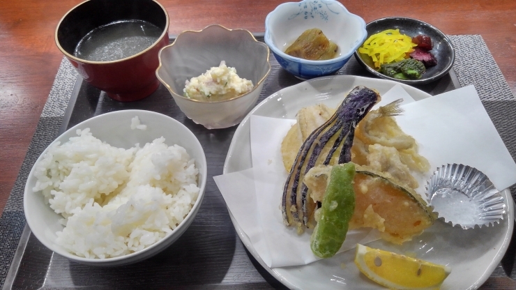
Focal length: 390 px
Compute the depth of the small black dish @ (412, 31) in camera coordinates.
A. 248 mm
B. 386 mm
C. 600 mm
B
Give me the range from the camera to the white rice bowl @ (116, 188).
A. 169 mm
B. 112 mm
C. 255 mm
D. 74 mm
C
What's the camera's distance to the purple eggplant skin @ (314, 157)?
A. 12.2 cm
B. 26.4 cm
B
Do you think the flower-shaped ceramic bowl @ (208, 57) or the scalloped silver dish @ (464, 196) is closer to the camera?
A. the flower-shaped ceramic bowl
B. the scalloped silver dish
B
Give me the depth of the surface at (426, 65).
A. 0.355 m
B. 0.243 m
A
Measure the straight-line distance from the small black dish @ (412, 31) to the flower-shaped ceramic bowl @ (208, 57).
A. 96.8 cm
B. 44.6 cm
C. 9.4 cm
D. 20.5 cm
D
